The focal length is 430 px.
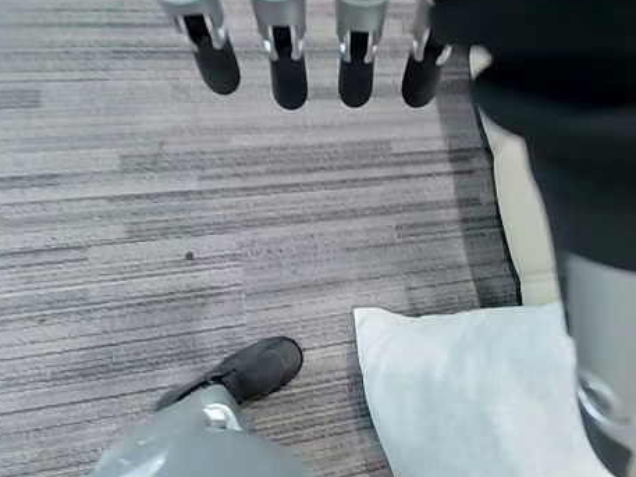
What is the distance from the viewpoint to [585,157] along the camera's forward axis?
6.2cm

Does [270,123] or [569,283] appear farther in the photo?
[270,123]

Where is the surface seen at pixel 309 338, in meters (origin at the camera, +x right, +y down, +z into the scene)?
(-0.012, 0.149, 0.647)

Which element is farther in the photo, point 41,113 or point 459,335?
point 41,113

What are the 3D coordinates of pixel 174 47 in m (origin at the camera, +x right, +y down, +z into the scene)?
(-0.229, -0.306, 0.711)

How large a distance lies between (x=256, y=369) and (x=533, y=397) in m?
0.34

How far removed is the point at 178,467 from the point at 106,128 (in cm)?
59.6

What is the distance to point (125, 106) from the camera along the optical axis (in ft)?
2.23

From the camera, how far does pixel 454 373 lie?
18.10 inches

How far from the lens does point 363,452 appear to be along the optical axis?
62.7 cm

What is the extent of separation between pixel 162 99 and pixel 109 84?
0.263ft

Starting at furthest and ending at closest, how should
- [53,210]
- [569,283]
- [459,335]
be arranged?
1. [53,210]
2. [459,335]
3. [569,283]

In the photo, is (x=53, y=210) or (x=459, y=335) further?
(x=53, y=210)

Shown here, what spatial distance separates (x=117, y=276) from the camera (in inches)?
24.66

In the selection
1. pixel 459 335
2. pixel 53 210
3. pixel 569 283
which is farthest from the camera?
pixel 53 210

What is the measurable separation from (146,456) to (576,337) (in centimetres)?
26.5

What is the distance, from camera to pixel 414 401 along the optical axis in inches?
19.61

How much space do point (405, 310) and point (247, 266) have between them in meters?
0.26

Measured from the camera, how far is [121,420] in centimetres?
59.1

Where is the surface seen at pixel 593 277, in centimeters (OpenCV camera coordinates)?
(4.8, 0.7, 7.5)

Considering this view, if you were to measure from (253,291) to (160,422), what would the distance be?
0.32 meters

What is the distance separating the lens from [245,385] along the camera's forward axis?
562mm

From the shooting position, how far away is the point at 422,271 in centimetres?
69.8
